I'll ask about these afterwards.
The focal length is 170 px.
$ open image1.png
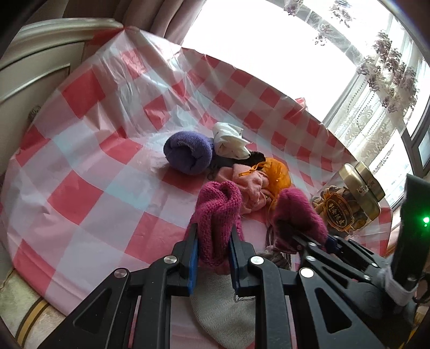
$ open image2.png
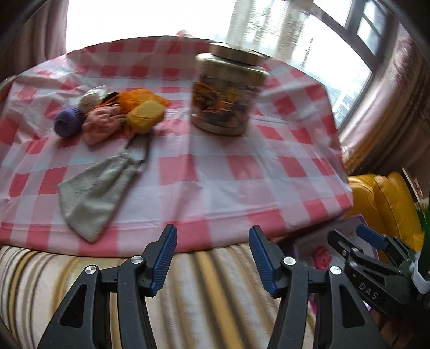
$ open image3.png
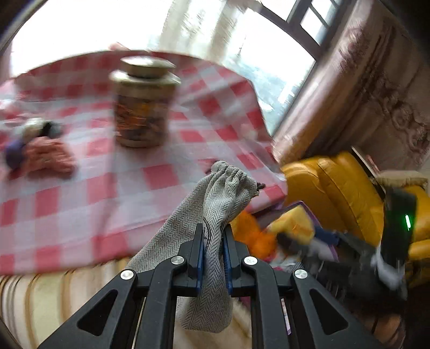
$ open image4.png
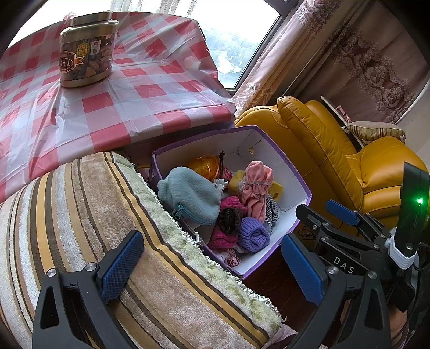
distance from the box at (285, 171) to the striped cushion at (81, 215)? 42.6 cm or so.
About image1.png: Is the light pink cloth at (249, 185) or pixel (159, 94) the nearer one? Going with the light pink cloth at (249, 185).
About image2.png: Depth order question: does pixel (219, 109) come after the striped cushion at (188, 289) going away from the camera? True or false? True
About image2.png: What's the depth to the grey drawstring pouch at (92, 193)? That's 16.8 cm.
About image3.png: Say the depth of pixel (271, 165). Around 41.5 cm.
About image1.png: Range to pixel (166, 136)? It's 28.6 cm away.
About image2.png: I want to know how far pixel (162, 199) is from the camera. Roughly 20.3 cm from the viewpoint.
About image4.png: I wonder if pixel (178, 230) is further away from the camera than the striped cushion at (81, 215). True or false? True
